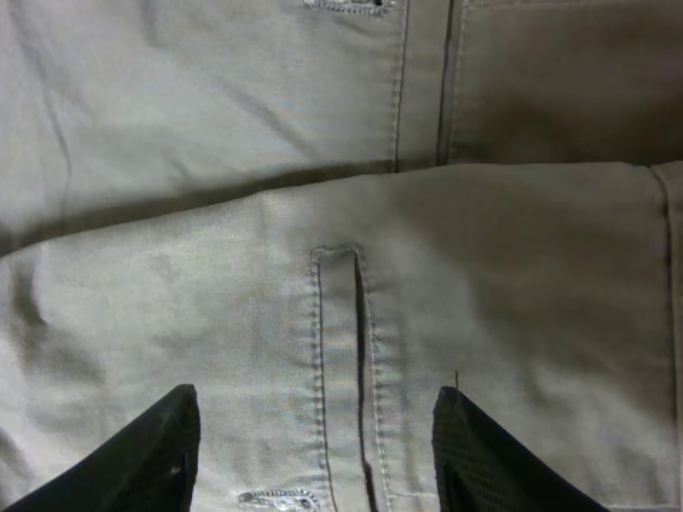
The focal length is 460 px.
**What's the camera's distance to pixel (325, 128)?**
137 mm

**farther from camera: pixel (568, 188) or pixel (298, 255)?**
Pixel (298, 255)

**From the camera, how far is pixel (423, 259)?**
133 mm

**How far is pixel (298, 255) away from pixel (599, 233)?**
83 mm

